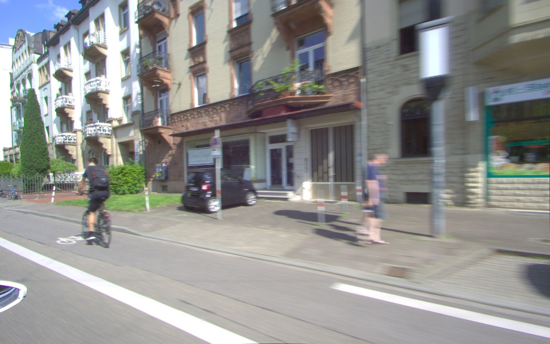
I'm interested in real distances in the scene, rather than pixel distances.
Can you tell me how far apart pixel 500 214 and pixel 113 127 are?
987 inches

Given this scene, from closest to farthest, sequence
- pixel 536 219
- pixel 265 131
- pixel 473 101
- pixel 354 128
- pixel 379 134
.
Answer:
pixel 536 219, pixel 473 101, pixel 379 134, pixel 354 128, pixel 265 131

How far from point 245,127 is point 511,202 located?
11.0 metres

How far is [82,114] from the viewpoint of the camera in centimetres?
2775

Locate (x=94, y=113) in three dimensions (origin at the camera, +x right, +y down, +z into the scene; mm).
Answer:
(-16846, -5730, 26215)

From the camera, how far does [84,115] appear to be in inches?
1086

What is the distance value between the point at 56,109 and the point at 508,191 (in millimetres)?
39654

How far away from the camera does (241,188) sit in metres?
11.1

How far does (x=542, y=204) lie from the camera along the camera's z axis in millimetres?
7768

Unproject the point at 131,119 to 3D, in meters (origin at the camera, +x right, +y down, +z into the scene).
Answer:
(-11.85, -4.60, 23.16)

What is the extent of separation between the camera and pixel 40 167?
20.1 metres

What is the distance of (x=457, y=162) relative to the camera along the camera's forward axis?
8984 mm

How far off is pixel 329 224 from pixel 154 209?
720 centimetres

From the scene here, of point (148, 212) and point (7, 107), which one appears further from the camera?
point (7, 107)

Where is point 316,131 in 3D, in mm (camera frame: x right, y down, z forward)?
(1818, -1952, 12360)

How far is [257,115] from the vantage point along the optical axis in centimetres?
1410

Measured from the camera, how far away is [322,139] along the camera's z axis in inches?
479

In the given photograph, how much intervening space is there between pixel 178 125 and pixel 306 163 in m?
9.70

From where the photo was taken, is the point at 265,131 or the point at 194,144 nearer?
the point at 265,131

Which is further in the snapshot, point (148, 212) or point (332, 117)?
point (332, 117)

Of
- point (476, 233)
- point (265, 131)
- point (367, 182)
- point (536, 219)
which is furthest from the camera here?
point (265, 131)

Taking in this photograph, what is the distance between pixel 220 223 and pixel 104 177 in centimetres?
325

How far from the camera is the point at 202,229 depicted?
775cm
